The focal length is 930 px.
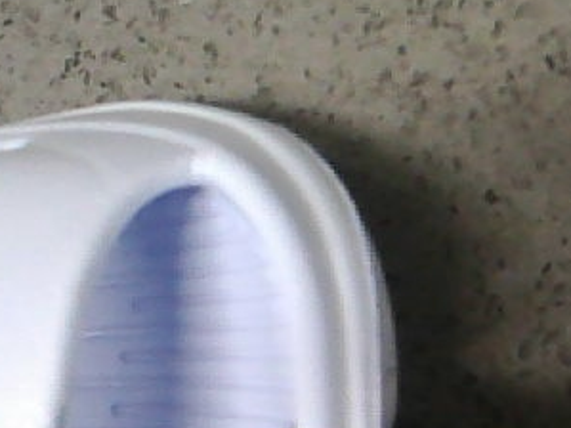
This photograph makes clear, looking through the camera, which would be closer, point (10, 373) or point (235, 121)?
point (10, 373)

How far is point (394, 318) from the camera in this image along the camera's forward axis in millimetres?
150

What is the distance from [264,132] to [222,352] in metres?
0.03

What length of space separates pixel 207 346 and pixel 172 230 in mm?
19

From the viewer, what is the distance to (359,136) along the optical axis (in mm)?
159

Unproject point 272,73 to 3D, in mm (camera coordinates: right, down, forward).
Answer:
(-2, -25, 171)

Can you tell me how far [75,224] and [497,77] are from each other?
69 millimetres

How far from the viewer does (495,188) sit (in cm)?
14.6

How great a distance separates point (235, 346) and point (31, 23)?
0.10 metres

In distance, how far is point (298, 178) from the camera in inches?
4.91

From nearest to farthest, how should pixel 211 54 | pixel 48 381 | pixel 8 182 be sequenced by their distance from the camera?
pixel 48 381
pixel 8 182
pixel 211 54

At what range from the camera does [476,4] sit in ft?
0.50

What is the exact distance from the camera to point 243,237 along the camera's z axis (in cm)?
14.1

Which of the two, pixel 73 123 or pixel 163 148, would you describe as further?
pixel 73 123

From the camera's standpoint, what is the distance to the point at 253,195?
0.401 ft

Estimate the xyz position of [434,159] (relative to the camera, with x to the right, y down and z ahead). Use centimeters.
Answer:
(2.4, -0.9, 15.2)

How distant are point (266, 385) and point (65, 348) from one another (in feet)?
0.10

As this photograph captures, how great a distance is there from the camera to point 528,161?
0.14 m

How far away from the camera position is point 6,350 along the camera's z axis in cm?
13.0

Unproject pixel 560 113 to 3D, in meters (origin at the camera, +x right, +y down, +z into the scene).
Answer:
(0.043, -0.016, 0.143)

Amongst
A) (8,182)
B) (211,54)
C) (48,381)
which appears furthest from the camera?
(211,54)

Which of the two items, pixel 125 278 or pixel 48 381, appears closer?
pixel 48 381

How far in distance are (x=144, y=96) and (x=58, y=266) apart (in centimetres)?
5.9
